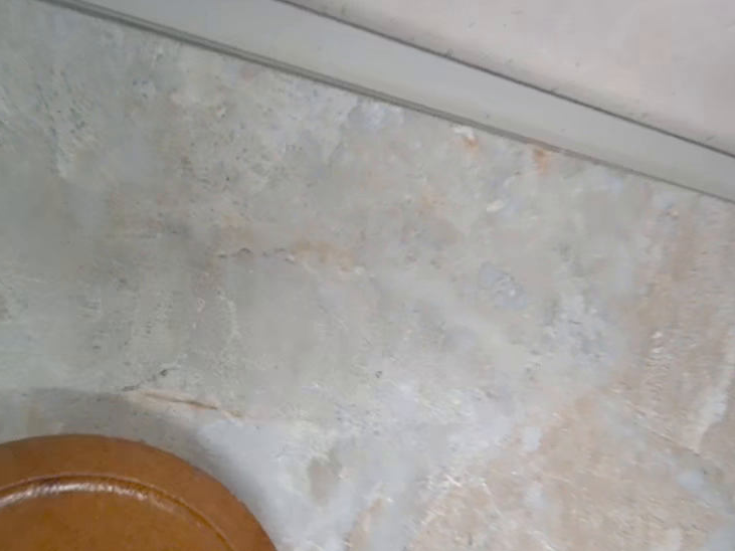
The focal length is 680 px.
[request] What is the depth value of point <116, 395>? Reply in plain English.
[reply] Depth: 17.3 centimetres.
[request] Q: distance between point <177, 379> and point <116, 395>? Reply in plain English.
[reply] It comes to 1.6 centimetres.
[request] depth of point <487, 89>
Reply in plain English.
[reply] I'd say 25.6 centimetres.
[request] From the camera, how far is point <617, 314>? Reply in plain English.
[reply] It's about 24.8 centimetres away.
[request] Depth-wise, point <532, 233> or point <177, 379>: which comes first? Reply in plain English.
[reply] That would be point <177, 379>.
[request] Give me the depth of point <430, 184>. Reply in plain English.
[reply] Approximately 23.0 centimetres.
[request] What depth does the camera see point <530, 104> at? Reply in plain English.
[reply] Around 26.2 centimetres.
